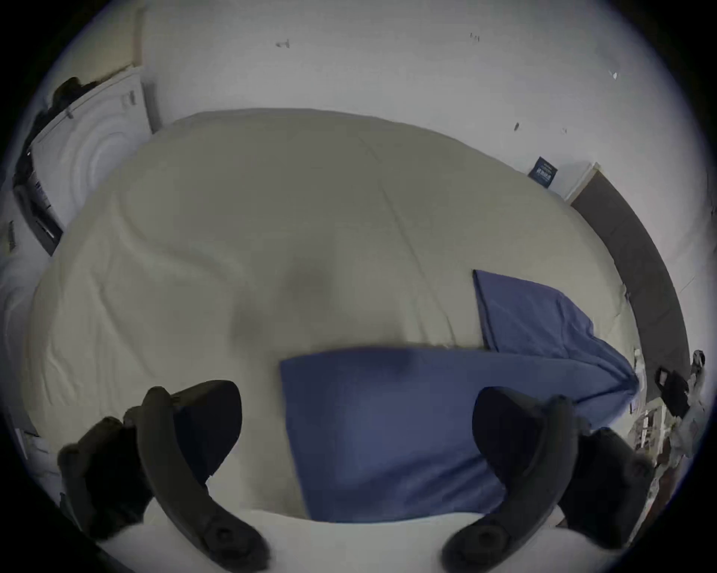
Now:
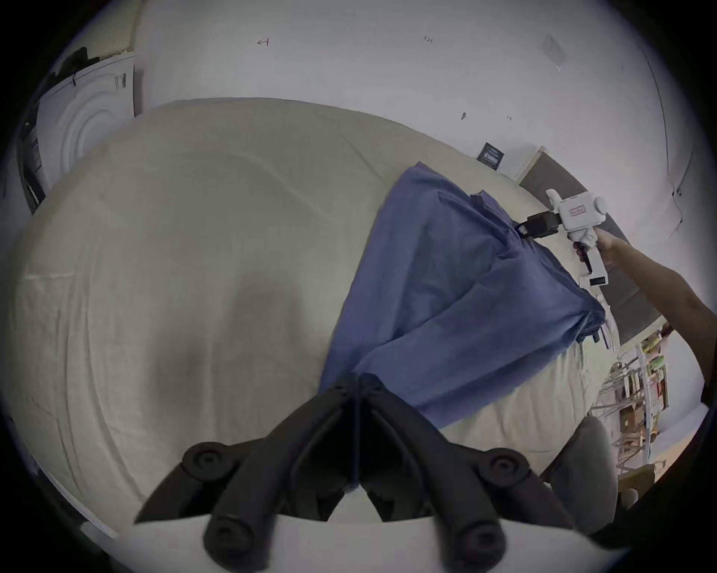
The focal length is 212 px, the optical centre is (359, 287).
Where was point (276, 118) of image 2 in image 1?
[298, 150]
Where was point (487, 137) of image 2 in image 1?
[541, 151]
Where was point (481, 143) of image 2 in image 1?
[534, 157]
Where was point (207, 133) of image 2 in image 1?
[210, 185]
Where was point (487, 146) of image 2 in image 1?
[541, 160]
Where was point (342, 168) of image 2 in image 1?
[378, 255]
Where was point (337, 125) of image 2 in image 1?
[373, 156]
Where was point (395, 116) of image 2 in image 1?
[440, 126]
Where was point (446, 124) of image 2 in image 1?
[497, 136]
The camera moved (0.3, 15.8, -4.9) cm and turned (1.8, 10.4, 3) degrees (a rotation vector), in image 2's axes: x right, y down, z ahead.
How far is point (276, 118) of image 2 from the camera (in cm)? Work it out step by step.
Match in image 1: (298, 150)
Lens distortion: too large to triangulate
Depth: about 38.6 cm
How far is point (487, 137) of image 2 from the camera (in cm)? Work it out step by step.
Match in image 1: (541, 151)
Lens distortion: too large to triangulate
Depth: about 85.1 cm
